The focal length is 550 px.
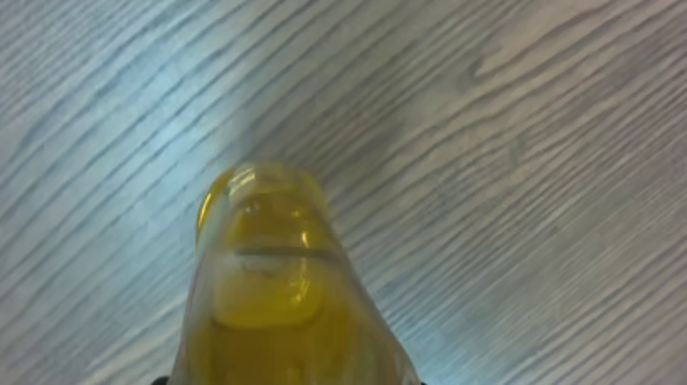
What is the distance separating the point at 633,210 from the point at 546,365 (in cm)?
10.9

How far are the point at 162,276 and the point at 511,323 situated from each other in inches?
8.24

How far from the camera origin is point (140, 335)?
29.5 cm

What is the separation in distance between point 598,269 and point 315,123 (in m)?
0.197

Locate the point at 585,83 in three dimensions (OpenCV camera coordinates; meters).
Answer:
(0.138, -0.062, 0.323)

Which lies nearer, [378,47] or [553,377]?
[378,47]

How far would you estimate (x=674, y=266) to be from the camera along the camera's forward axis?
0.352m

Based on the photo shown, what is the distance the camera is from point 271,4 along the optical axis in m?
0.284

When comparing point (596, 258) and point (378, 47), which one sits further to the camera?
point (596, 258)

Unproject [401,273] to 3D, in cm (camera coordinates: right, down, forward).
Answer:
(3.3, 4.7, 31.9)

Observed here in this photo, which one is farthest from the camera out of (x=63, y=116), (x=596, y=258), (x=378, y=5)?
(x=596, y=258)

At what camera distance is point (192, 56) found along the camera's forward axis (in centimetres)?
28.0

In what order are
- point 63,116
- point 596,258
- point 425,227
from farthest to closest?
1. point 596,258
2. point 425,227
3. point 63,116

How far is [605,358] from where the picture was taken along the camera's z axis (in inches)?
13.91

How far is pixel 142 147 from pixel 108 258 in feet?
0.207

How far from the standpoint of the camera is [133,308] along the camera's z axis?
292mm

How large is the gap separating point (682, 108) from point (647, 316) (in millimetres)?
130

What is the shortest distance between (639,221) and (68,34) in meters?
0.341

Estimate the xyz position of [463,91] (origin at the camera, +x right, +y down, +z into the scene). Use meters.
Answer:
(0.066, -0.056, 0.310)

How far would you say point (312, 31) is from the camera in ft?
0.951

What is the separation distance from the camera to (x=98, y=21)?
0.269m

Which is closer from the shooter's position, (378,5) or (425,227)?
(378,5)

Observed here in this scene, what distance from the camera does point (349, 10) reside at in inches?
11.50
